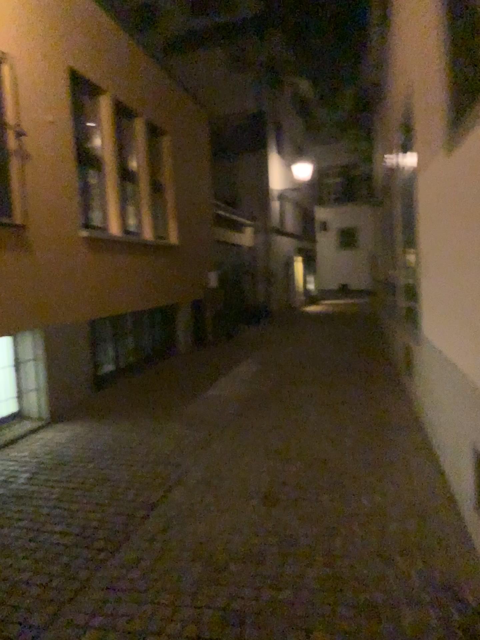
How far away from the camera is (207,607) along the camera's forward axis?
2.50m

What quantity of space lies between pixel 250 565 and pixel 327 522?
623 millimetres

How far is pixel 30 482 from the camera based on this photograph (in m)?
4.08

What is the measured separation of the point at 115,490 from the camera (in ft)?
12.9

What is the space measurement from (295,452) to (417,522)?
1.49 m

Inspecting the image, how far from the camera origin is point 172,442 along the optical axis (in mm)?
4961

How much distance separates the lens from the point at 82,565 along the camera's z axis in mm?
2955

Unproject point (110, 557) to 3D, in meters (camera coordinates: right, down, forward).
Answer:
(-0.72, 1.37, 3.02)

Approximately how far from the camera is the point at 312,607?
7.95 ft

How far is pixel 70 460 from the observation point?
14.9 feet

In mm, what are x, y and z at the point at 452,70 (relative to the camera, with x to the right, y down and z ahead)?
(1239, -1409, 3123)

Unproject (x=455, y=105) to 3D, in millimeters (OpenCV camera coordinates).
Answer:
(1260, -1212, 3139)

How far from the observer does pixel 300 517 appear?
10.9 ft

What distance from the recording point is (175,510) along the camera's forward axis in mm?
3572
